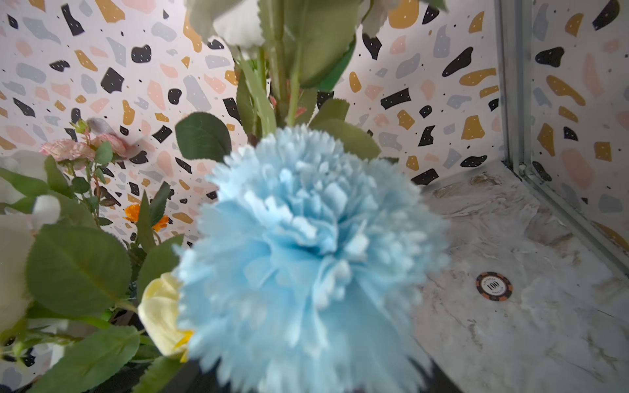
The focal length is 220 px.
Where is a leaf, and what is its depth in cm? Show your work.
Position in the image: (77, 262)
Opposite edges: (73, 315), (83, 227)
Size in the image = sqrt((83 - 73)^2 + (315 - 227)^2) = 89 px
True size: about 5.0 cm
Distance = focal length * true size / size in the image = 220 * 5.0 / 89 = 12.4 cm
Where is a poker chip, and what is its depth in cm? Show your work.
Position in the image: (494, 287)
Opposite edges: (489, 299), (498, 273)
Size in the image = sqrt((498 - 489)^2 + (299 - 273)^2) = 28 px
True size: about 3.8 cm
Distance = focal length * true size / size in the image = 220 * 3.8 / 28 = 29.9 cm
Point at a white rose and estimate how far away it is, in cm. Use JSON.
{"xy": [228, 19], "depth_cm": 8.8}
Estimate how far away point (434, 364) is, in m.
0.062
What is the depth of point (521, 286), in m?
0.295
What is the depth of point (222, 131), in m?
0.155
